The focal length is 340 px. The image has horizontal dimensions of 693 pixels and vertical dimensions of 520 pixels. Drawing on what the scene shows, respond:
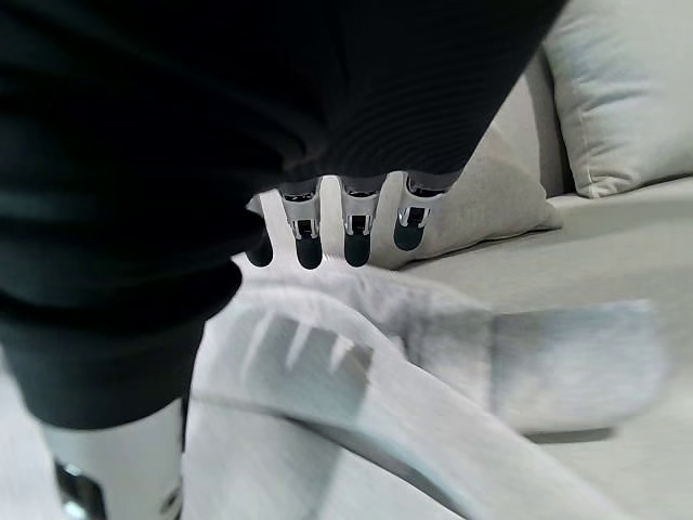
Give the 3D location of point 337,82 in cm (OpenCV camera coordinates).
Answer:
(0.1, -3.5, 6.2)

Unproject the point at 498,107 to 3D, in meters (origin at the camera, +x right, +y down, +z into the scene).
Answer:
(0.041, -0.041, 0.084)

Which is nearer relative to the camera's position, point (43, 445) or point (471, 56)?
point (471, 56)

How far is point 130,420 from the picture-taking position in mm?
65

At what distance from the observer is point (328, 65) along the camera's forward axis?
5.8cm

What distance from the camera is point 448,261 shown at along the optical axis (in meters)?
0.397

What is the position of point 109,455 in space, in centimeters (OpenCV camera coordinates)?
(-4.3, 3.5, 6.7)

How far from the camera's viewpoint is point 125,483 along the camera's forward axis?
7.0 cm

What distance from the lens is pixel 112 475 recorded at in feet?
0.223

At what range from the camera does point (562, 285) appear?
1.123 feet

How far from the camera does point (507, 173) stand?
39.7 centimetres

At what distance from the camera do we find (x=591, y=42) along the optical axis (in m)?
0.562

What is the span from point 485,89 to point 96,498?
11.6 centimetres

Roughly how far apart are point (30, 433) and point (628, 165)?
32.81 inches

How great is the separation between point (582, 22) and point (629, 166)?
0.251 metres

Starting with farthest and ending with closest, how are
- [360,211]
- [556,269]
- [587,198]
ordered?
[587,198] > [556,269] > [360,211]

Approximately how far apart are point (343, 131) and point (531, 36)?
38 millimetres

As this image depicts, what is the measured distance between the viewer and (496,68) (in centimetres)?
6.8

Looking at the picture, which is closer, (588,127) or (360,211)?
(360,211)

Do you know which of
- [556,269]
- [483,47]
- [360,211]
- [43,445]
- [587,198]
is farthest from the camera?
[587,198]

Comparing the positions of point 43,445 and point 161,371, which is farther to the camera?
point 43,445

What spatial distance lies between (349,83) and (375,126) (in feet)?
0.056

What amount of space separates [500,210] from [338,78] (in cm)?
41.2
